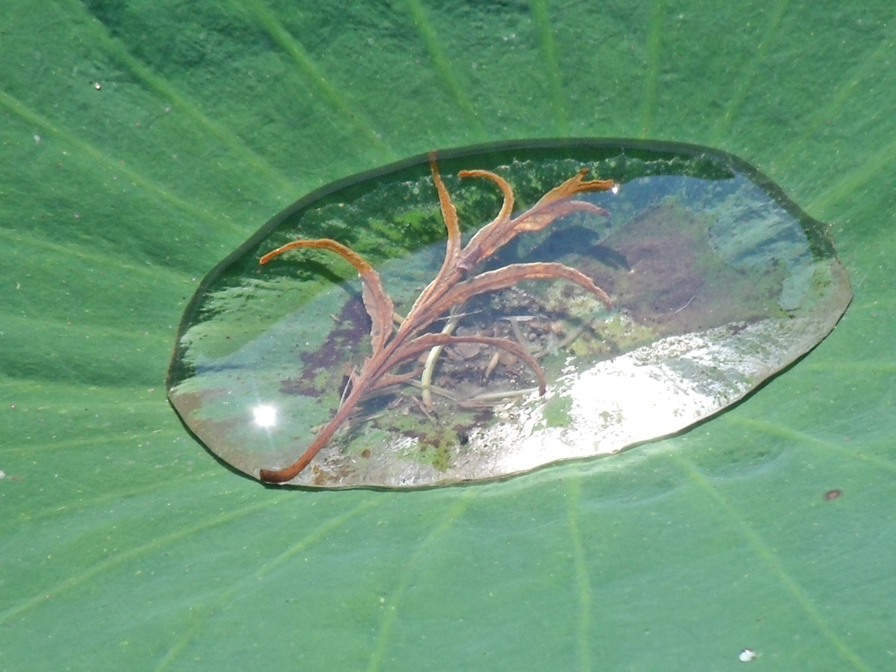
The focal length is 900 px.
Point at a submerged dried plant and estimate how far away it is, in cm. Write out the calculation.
Pixel: (447, 292)
Edge pixels: (259, 475), (587, 171)
Size in pixels = √((587 - 259)² + (475 - 171)²) = 447 px
Real size ≈ 9.5 cm
Distance = focal length × real size / size in pixels = 900 × 9.5 / 447 = 19.1 cm
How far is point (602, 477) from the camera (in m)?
0.170
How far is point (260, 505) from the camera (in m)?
0.174
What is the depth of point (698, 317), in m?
0.190
